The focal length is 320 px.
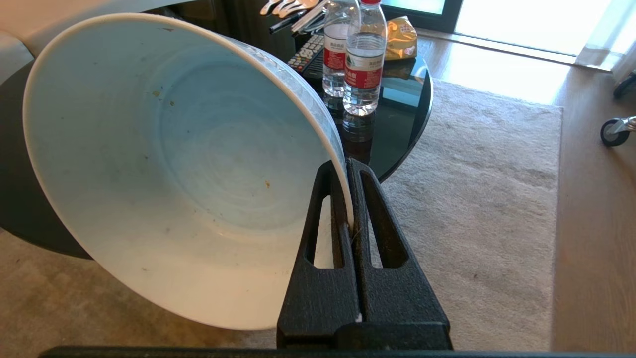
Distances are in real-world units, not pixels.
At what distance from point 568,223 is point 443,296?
1.629 feet

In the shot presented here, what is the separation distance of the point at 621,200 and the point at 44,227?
57.87 inches

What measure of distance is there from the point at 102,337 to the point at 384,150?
2.591 feet

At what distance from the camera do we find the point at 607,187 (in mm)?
1051

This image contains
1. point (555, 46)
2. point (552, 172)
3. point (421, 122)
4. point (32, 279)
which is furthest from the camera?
point (555, 46)

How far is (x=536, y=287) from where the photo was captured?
0.818m

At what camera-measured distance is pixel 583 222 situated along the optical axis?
3.152 ft

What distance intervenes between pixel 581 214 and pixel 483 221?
12.65 inches

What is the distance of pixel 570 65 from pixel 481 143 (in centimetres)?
87.4

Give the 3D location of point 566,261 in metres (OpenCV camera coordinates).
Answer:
(0.684, 0.226, 0.870)

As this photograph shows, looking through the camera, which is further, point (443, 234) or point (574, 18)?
point (574, 18)

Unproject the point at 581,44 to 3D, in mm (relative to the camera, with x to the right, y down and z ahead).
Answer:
(1345, -690, 1616)

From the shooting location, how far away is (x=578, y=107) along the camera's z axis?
1347 millimetres

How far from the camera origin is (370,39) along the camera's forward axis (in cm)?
50.3

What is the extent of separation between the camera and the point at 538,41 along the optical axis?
1.702m

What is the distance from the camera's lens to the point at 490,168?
43.50 inches

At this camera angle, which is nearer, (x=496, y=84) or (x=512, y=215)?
(x=512, y=215)

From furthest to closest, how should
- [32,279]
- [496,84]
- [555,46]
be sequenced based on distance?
[555,46] > [496,84] > [32,279]

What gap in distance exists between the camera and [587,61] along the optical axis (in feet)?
5.098

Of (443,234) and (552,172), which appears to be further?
(552,172)

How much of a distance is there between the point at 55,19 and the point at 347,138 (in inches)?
42.70

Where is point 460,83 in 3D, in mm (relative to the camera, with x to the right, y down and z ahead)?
(660, -445, 1476)

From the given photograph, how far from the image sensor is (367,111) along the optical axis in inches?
22.95
